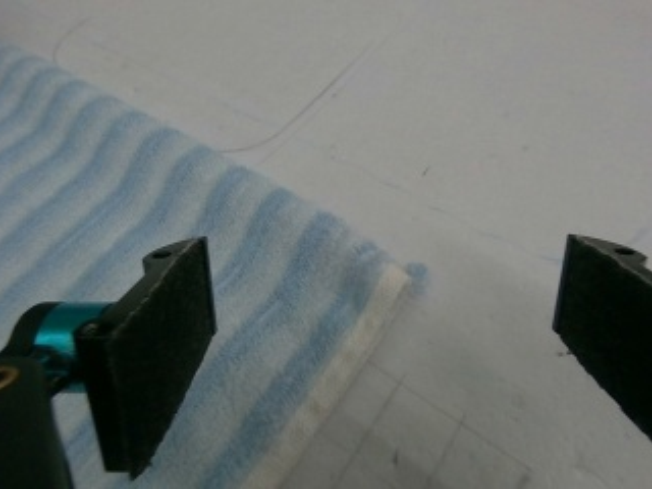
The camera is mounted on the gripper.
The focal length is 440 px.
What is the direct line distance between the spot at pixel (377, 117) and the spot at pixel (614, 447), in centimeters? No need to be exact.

about 14 centimeters

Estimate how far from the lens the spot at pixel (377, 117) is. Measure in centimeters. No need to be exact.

about 18 centimeters

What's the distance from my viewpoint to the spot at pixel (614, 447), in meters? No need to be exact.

about 0.11 meters

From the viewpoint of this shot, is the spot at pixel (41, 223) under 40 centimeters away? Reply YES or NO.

YES

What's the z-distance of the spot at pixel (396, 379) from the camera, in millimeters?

about 127 millimeters

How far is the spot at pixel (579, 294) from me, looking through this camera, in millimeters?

about 91 millimeters

